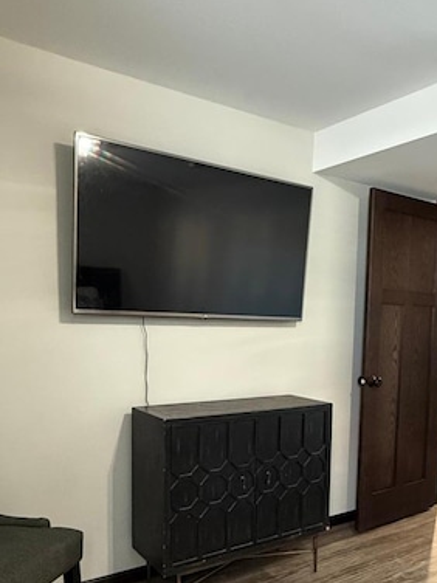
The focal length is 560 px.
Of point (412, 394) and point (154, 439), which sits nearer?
point (154, 439)

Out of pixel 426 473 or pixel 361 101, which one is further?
pixel 426 473

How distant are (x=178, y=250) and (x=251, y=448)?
1.01 m

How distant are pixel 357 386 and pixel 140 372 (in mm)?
1544

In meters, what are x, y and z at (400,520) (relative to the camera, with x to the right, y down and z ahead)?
(1.25, 1.57, 3.49)

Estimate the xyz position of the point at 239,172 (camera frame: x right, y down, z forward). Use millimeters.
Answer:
(124, -562, 2925)

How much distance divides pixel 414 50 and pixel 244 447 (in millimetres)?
1839

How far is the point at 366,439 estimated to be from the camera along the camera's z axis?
3300mm

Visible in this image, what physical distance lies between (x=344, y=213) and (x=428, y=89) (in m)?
0.99

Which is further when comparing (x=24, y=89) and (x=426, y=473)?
(x=426, y=473)

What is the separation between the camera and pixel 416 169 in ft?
10.5

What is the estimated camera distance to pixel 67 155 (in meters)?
2.66

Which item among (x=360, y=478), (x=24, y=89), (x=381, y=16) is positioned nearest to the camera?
(x=381, y=16)

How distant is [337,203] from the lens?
3498 millimetres

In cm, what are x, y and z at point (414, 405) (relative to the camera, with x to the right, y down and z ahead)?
(134, 79, 359)

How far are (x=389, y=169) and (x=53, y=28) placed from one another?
1832 millimetres

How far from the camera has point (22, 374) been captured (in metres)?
2.51

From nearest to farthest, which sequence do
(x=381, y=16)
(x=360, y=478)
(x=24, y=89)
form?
(x=381, y=16) < (x=24, y=89) < (x=360, y=478)

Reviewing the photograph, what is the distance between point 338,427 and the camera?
3.45 meters

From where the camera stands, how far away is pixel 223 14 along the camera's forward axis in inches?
87.8

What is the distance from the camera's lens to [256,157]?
3.20 m

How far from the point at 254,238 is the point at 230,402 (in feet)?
2.88

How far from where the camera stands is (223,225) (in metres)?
2.89
